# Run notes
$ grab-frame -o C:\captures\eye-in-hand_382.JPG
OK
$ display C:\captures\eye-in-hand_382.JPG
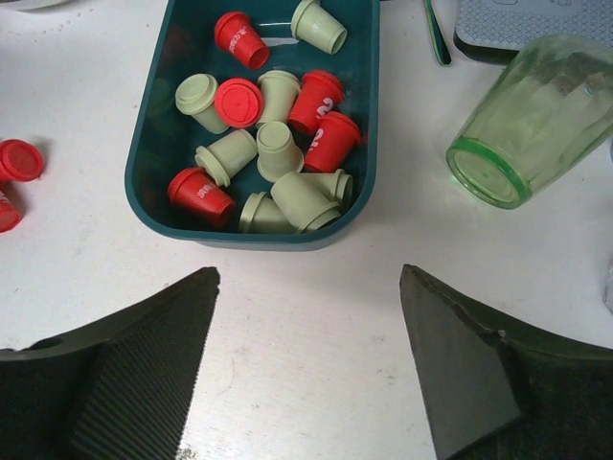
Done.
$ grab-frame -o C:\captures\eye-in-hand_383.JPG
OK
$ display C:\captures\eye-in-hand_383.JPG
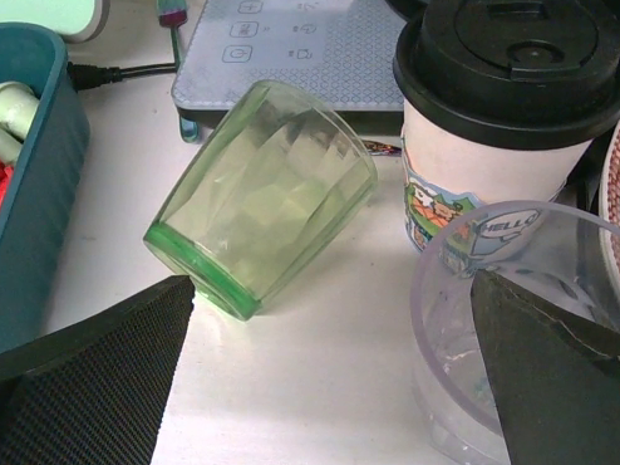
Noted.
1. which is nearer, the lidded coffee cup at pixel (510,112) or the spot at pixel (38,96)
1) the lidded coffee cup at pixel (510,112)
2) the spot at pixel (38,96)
1)
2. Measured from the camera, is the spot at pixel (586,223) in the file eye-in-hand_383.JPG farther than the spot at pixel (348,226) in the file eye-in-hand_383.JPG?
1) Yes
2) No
2)
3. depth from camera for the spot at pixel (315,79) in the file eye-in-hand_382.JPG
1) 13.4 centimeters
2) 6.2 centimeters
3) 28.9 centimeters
3)
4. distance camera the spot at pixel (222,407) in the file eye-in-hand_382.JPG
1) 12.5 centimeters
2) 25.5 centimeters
2)
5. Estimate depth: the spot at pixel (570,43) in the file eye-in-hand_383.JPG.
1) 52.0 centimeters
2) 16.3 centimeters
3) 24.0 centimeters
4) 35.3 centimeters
2)
